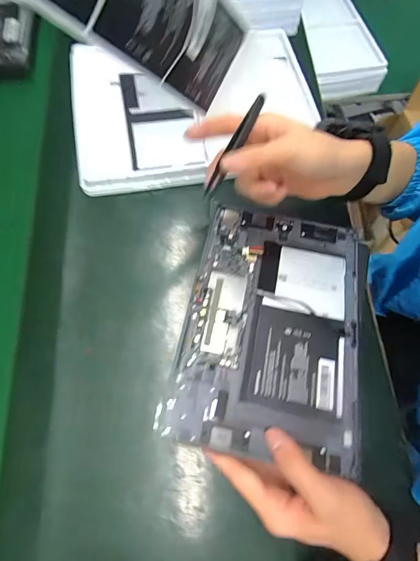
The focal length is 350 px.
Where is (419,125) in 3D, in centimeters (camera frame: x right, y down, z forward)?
(23.7, -17.5, 39.3)

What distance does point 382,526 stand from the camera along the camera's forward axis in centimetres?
27.1

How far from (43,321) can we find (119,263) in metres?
0.10

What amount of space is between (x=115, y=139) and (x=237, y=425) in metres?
0.33

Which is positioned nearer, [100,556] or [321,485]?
[321,485]

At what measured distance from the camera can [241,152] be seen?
1.050 feet

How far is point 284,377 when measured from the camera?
317 mm

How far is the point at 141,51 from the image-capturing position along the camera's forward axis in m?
0.23

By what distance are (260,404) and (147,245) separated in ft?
0.75

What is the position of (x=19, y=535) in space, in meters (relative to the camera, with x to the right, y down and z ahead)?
(-0.169, 0.226, 0.306)

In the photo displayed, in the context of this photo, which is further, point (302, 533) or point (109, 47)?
point (302, 533)

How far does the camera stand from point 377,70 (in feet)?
2.56

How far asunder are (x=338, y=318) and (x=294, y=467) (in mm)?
147

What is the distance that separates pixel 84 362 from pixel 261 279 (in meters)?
0.20

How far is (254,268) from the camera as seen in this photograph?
37.2 centimetres

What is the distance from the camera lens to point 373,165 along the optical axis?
0.34 meters

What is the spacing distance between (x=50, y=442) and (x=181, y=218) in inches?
10.81

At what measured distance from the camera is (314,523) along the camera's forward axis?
0.858 ft

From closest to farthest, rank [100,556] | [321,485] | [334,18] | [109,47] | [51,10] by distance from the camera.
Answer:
[51,10], [109,47], [321,485], [100,556], [334,18]

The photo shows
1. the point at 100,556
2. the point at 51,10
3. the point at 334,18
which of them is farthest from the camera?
the point at 334,18

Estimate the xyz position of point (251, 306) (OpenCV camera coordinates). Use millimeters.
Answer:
(42, 26, 350)

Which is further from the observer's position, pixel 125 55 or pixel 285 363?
pixel 285 363

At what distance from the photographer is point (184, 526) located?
1.034 ft
